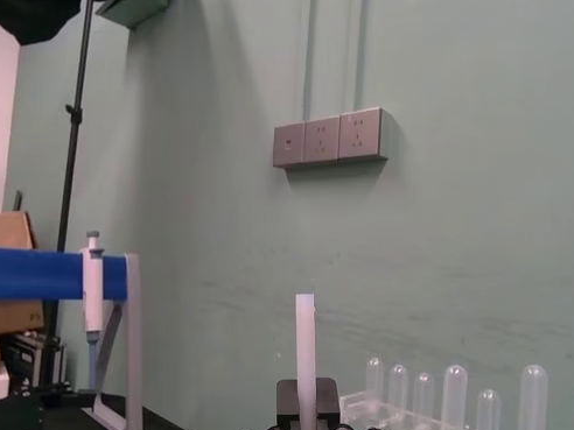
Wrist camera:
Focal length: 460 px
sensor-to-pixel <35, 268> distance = 0.62 meters
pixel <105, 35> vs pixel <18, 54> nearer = pixel <105, 35>
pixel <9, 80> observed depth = 2.51 meters
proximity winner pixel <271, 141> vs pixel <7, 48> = pixel <271, 141>
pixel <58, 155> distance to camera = 2.01 meters
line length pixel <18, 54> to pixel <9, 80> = 0.17 meters
